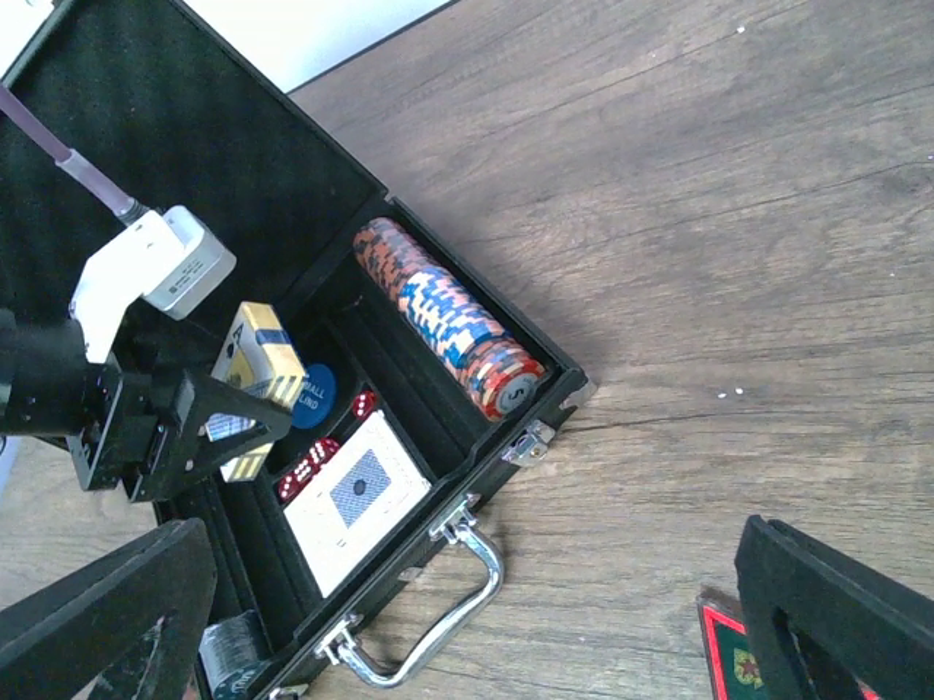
The sideways direction that takes the gripper away from the silver latch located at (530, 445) is left.
To avoid the blue disc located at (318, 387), the gripper should sidestep right.
Considering only the image's vertical axis, the way the silver-backed card deck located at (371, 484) lies from the silver handle is up.
Left/right direction to push the silver handle to the silver latch: right.
From the silver-backed card deck, the jaws are off to the right as seen in the photo.
In image terms, the vertical direction the silver handle must move to reach the silver latch is up.
